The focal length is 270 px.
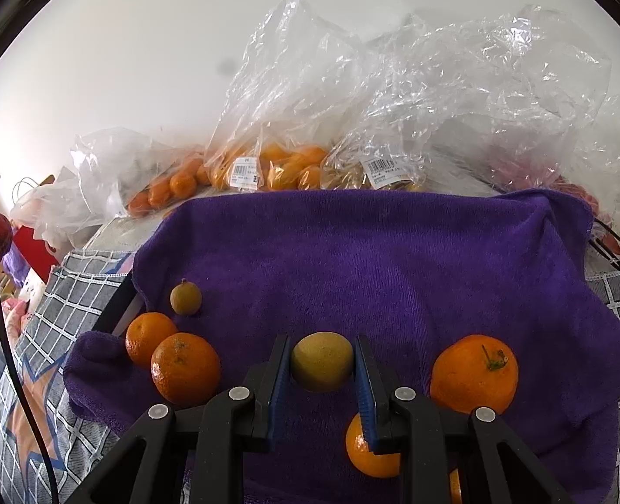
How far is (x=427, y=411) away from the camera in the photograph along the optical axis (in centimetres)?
6.3

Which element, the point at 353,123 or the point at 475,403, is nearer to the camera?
the point at 475,403

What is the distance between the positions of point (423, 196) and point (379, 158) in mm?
55

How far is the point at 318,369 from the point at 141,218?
0.364m

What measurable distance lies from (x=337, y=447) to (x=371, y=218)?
0.522 feet

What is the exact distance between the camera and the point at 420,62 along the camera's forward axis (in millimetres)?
165

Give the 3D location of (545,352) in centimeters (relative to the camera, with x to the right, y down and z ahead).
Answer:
(13.8, 5.6, 10.3)

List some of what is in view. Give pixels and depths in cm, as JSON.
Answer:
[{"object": "large orange", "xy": [474, 373], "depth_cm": 8.4}, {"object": "yellow-green fruit", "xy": [322, 362], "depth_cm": 9.8}, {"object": "small yellowish fruit", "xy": [185, 297], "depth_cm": 17.2}]

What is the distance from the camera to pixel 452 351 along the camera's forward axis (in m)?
0.099

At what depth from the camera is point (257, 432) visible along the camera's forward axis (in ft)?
0.203

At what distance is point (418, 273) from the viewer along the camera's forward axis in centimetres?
16.8

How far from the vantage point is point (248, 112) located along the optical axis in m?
0.281

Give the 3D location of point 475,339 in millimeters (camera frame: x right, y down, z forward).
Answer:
(72, 37, 96)

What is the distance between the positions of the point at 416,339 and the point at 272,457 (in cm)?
9.9

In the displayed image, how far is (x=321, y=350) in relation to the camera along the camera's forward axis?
10.1 centimetres

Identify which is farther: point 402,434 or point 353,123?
point 353,123

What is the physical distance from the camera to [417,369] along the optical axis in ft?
0.397

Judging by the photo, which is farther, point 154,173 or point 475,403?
point 154,173
